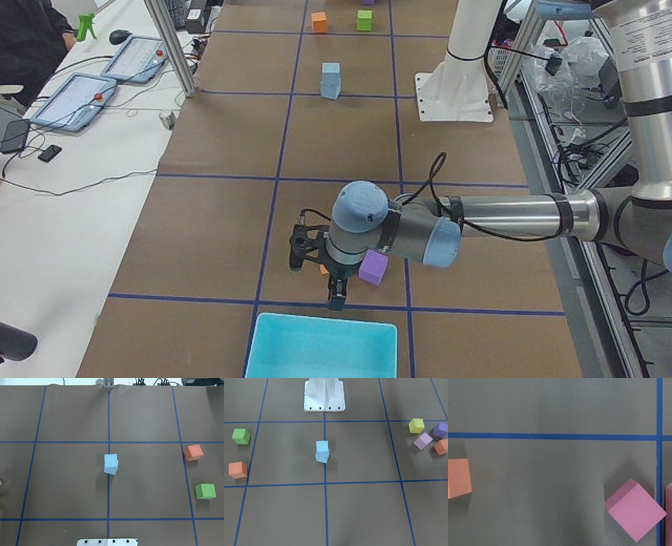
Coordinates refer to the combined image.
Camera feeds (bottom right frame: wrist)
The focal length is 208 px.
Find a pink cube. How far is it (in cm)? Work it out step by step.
Location: (634, 509)
Edge pixels: (616, 490), (652, 528)
Apparent size = √((652 - 616)² + (528 - 490)²) = 52 px
Real size ≈ 7.8 cm
Depth = focal length · real size / apparent size = 208 · 7.8 / 52 = 31.2 cm
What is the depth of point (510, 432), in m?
0.374
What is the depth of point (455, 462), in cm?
34.0
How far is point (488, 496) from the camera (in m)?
0.370
